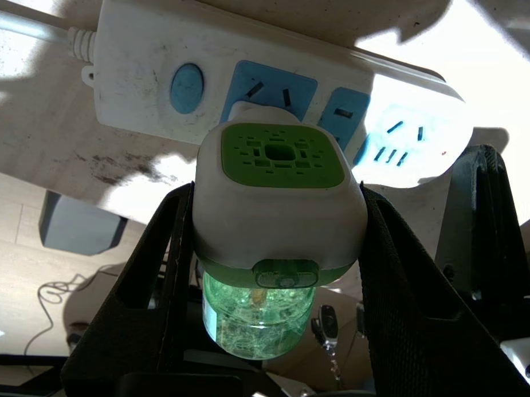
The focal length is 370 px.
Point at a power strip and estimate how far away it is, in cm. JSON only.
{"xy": [189, 59], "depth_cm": 15.5}
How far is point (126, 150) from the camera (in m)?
0.21
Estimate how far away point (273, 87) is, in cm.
16.4
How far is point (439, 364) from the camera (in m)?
0.07
